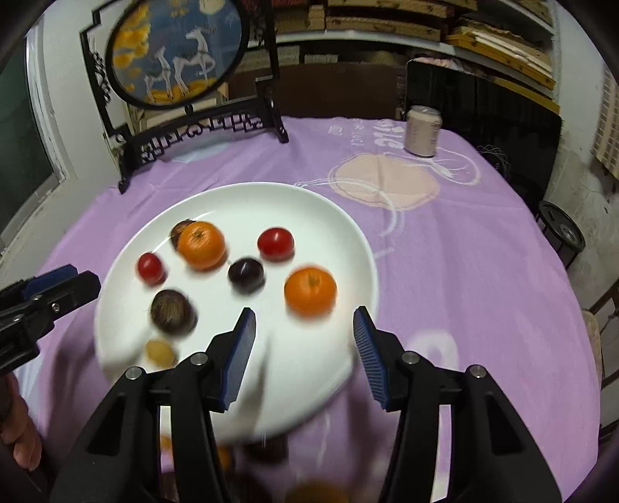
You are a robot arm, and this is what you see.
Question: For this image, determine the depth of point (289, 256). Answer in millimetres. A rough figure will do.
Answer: 222 millimeters

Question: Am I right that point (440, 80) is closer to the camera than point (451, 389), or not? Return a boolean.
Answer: False

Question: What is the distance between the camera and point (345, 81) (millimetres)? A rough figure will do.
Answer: 862 millimeters

